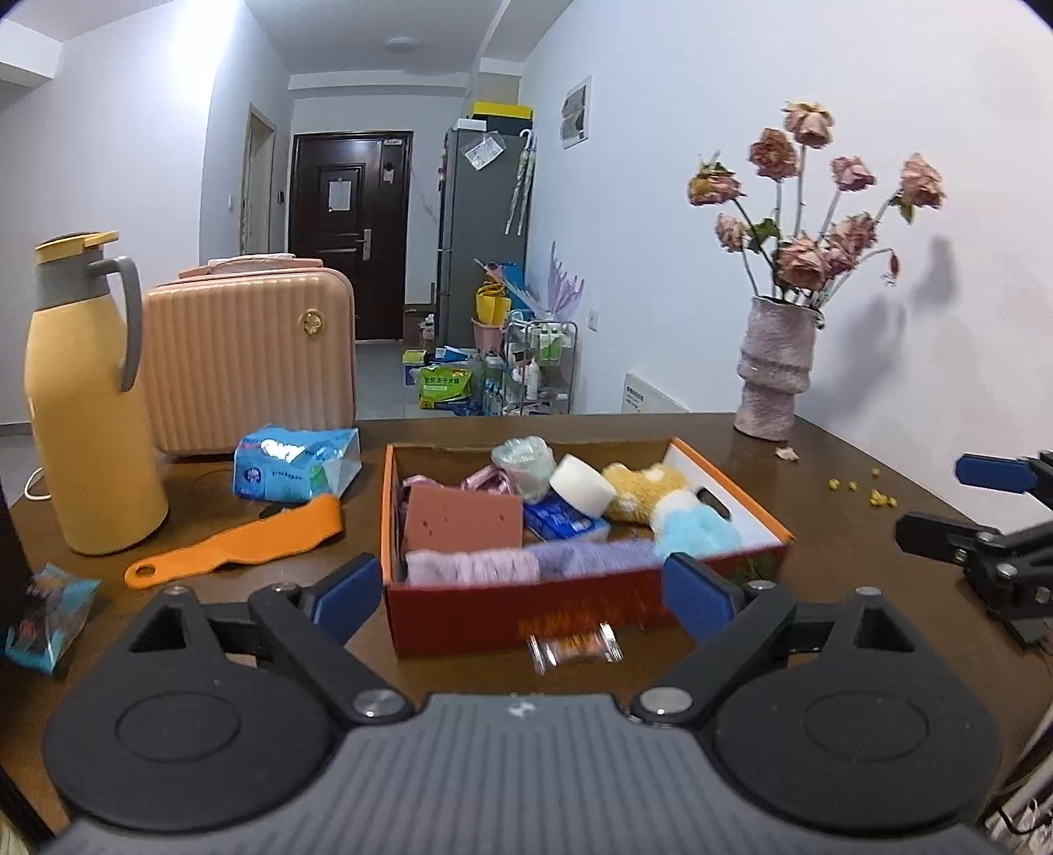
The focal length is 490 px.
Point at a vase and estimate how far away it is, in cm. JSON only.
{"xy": [775, 368], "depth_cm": 73.6}
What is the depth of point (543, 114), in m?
2.584
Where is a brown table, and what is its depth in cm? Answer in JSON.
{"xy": [856, 473], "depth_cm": 67.5}
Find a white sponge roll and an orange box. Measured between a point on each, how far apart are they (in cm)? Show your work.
White sponge roll: at (583, 485), depth ≈ 45.6 cm
Orange box: at (527, 608), depth ≈ 32.2 cm
Offset in the image plane ≈ 8.9 cm
Depth offset = 45.6 - 32.2 = 13.4 cm
Distance = √(offset in the image plane² + depth offset²) = √(8.9² + 13.4²) = 16.1 cm
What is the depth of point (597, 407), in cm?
210.8
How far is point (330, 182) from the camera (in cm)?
399.5
